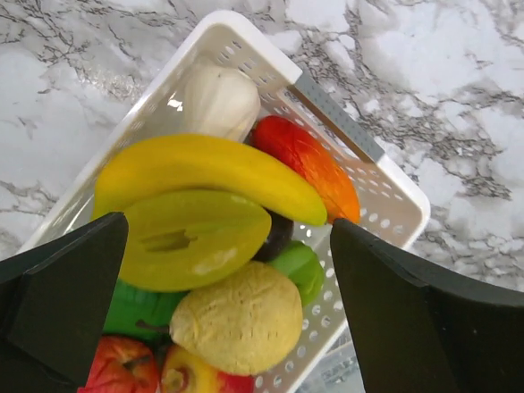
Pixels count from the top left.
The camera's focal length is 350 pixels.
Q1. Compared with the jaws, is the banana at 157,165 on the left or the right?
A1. I'm going with left.

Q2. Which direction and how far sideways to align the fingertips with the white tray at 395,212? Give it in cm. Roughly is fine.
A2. Looks like 13 cm to the right.

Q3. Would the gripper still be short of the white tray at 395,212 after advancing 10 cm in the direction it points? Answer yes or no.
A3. No

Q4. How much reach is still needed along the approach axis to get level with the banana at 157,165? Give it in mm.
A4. About 54 mm, forward only.

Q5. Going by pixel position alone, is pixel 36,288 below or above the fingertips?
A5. Pixel 36,288 appears below the fingertips in the photo.

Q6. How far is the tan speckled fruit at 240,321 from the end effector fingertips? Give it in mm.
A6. It measures 87 mm.

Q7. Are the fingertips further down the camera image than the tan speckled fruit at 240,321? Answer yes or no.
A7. No.

